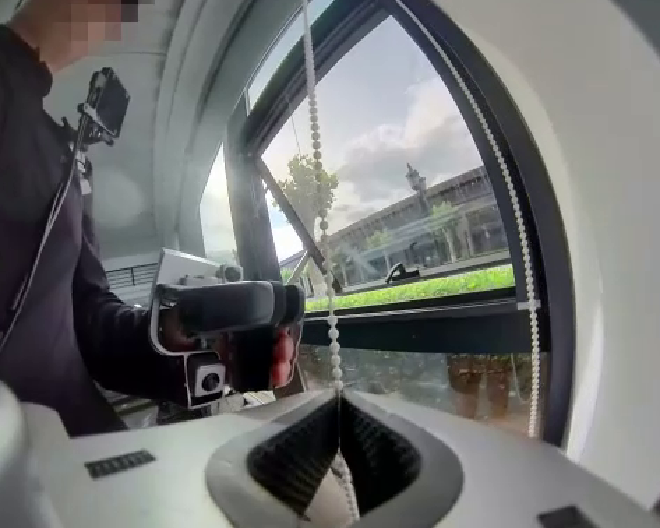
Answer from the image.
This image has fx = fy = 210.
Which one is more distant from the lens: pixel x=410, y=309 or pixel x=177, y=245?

pixel x=177, y=245

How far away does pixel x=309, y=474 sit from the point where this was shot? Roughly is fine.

5 centimetres

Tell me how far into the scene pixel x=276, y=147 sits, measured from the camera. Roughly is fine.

83 centimetres

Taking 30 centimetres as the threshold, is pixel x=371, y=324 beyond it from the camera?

yes

